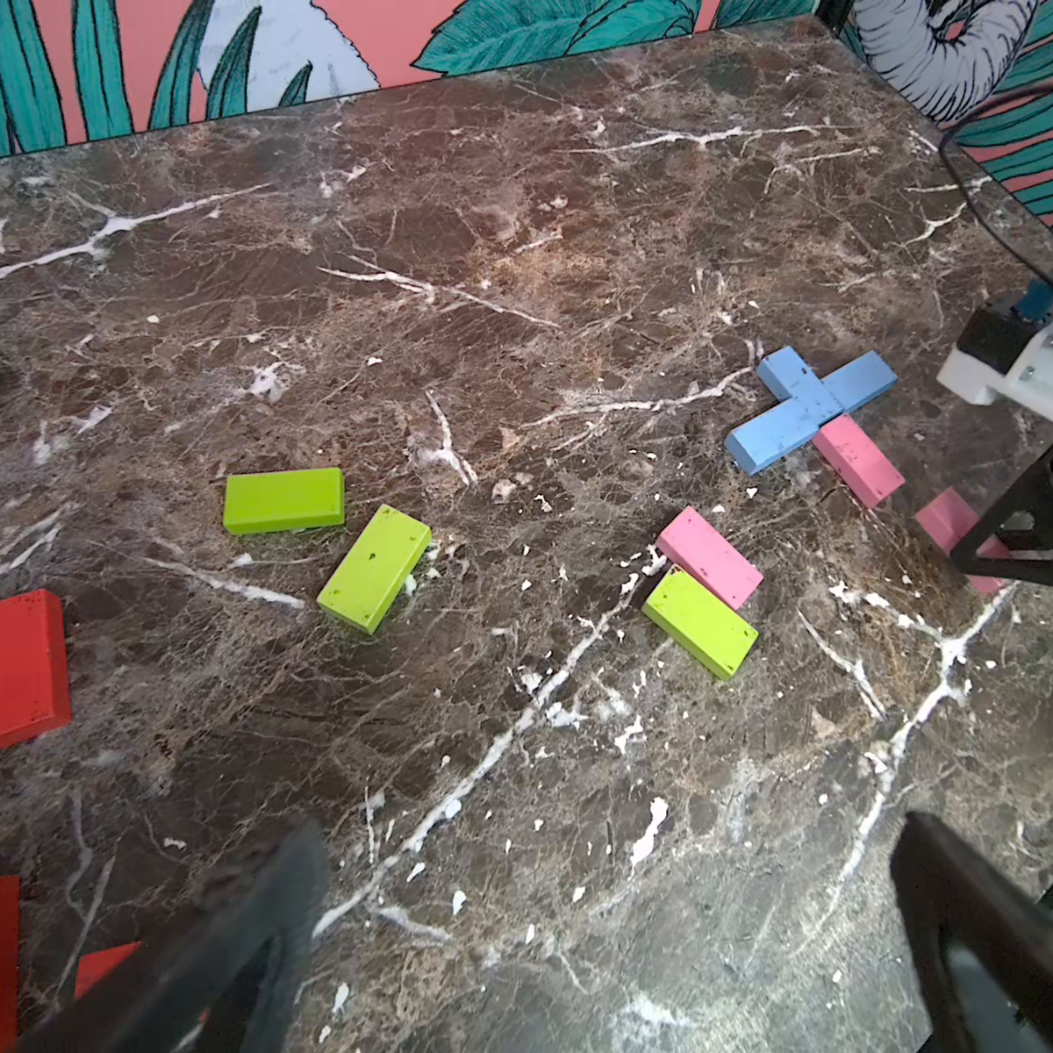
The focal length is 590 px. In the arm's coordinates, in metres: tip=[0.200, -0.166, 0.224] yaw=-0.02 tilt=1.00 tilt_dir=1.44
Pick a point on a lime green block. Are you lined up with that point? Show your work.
Lime green block: at (699, 623)
Going straight down, the gripper lands at: (525, 861)
Offset right in the picture ≈ 0.089 m
Offset up in the picture ≈ 0.109 m
Picture right, in the arm's axes = (cos(yaw), sin(yaw)) = (cos(-0.02), sin(-0.02)) = (1.000, -0.020)
Picture up, in the arm's axes = (-sin(yaw), cos(yaw)) = (0.020, 1.000)
Move = offset right × picture right + offset up × picture up = 0.089 × (1.000, -0.020) + 0.109 × (0.020, 1.000) = (0.091, 0.107) m
Goal = tip + move = (0.200, -0.166) + (0.091, 0.107) = (0.291, -0.059) m
Length of the move = √(0.091² + 0.107²) = 0.140 m
Lined up (within 0.02 m)? 0.140 ≥ 0.02, so no
